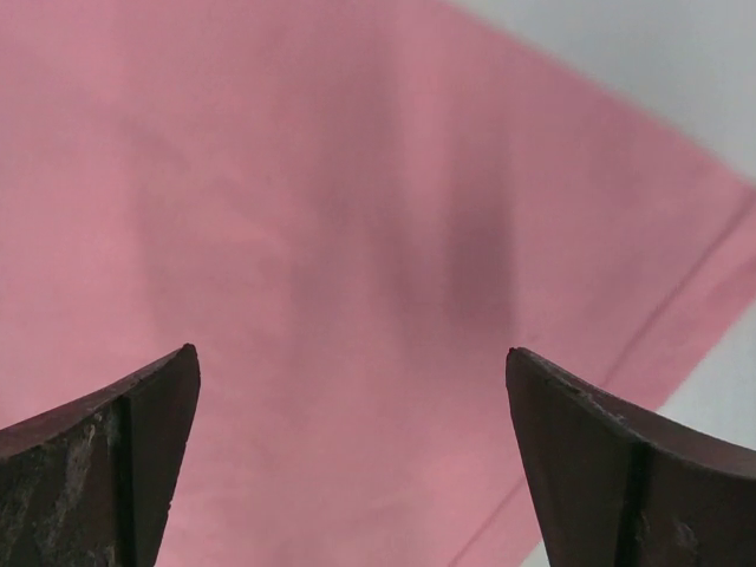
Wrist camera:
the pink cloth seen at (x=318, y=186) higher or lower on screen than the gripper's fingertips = higher
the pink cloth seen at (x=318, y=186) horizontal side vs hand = left
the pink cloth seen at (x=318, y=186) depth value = 0.212 m
